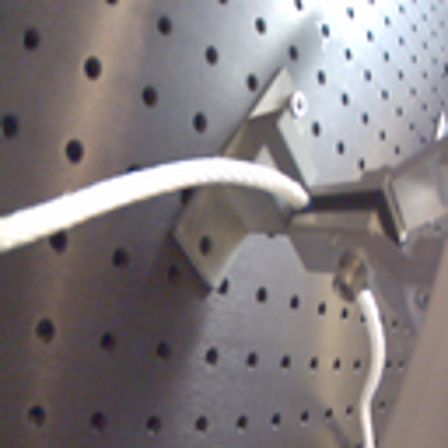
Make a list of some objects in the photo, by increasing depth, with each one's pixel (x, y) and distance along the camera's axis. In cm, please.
metal pegboard: [110, 337]; 13.6 cm
metal bracket: [211, 229]; 15.4 cm

